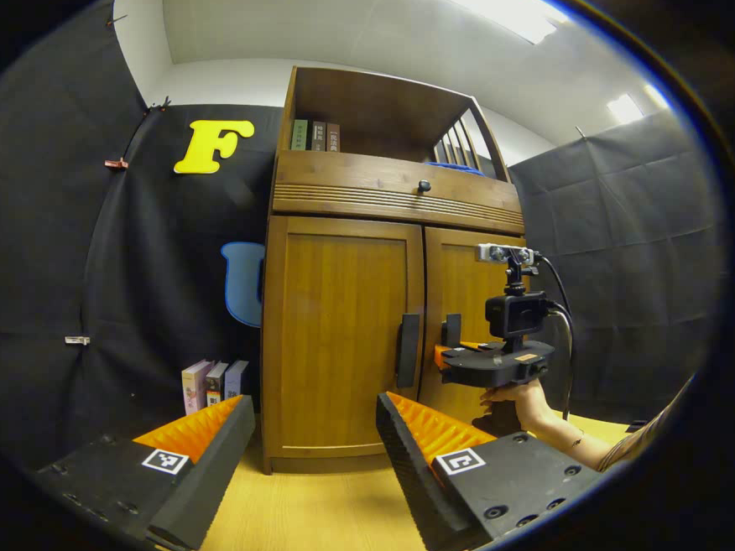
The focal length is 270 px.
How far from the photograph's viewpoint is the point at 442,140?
95.8 cm

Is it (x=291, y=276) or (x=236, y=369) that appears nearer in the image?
(x=291, y=276)

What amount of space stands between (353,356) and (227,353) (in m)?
0.556

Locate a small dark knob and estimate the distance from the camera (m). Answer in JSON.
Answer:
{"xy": [424, 186], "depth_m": 0.495}

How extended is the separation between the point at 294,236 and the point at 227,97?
133.8 cm

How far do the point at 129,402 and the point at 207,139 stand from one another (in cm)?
121.2

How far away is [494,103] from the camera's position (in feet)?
6.369

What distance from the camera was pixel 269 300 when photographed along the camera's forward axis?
1.359ft

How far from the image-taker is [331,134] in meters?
0.747

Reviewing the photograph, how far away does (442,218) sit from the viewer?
51.1 centimetres

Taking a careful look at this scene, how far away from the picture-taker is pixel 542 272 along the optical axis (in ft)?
3.672

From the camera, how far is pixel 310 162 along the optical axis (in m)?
0.471

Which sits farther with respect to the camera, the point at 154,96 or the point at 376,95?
the point at 154,96

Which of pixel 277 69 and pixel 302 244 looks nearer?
pixel 302 244

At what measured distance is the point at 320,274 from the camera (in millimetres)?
447

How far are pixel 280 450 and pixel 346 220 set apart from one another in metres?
0.513

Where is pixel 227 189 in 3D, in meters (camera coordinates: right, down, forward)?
(-0.494, -0.356, 0.829)

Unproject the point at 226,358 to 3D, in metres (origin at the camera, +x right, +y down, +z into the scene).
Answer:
(-0.454, 0.323, 0.766)
